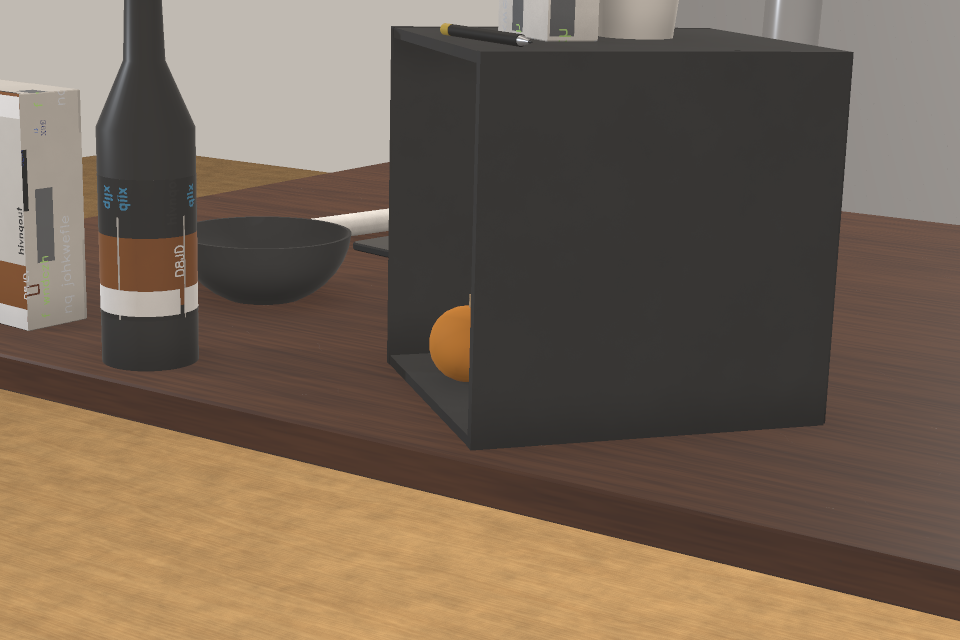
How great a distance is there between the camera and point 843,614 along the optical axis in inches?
108.09

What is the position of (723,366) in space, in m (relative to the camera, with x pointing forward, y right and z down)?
(1.167, 0.171, 0.033)

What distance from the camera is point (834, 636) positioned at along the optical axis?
2660 mm

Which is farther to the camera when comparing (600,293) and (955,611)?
(600,293)

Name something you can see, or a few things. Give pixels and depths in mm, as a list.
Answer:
- pen [485, 35]: 1145 mm

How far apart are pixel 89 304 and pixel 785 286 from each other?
26.11 inches

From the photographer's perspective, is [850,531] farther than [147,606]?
No

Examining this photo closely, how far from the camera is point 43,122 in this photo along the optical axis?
138.5 centimetres

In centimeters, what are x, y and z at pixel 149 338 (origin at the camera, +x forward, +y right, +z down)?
(129.1, -25.6, 1.4)

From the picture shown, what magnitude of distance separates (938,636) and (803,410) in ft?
5.32

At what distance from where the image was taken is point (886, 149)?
4.99 metres

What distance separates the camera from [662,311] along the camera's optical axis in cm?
114.3

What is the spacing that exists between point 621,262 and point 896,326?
47.4 cm

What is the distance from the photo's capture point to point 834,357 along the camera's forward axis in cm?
139.2

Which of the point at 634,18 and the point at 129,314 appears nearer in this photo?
the point at 634,18

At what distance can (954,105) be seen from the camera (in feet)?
15.38

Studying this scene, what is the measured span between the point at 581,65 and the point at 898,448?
346 millimetres

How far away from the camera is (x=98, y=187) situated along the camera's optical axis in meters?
1.28
